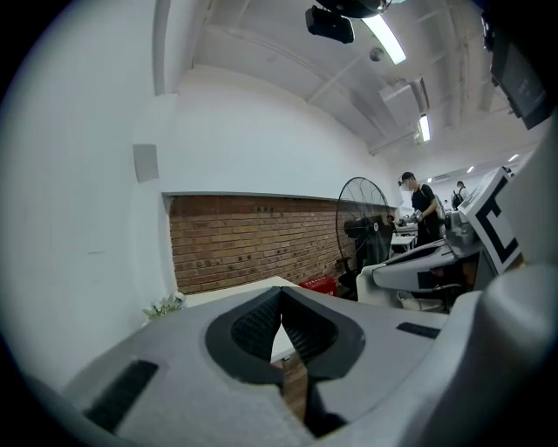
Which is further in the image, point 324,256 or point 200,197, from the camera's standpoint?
point 324,256

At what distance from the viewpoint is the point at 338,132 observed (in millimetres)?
2068

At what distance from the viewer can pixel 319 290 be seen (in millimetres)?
1167

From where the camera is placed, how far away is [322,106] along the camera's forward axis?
1856mm

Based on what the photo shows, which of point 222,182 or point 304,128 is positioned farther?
point 304,128

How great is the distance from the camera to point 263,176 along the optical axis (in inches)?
43.14

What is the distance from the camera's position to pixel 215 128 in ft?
2.979

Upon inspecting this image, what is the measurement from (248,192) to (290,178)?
1.555ft

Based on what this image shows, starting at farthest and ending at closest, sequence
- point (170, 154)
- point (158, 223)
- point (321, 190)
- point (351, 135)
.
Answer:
point (351, 135)
point (321, 190)
point (170, 154)
point (158, 223)

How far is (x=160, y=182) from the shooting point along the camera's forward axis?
2.187 feet

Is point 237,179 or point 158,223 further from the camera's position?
point 237,179

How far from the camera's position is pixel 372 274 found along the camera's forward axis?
14.5cm

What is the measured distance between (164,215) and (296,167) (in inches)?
49.45

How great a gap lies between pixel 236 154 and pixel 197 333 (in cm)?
116.1

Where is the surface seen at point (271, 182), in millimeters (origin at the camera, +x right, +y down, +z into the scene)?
(-69, -343, 1132)

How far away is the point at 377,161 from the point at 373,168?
32.89 inches

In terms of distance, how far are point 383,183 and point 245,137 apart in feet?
12.513

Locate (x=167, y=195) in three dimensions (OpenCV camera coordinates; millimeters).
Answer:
(-804, -186, 774)

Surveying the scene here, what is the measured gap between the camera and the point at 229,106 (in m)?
0.995

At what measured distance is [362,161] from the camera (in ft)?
7.963

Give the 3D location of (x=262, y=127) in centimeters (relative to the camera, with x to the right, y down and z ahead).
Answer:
(-16.8, -95.3, 116.5)

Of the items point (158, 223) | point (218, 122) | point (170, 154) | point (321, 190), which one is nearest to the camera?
point (158, 223)

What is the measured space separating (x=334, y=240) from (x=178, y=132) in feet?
6.650
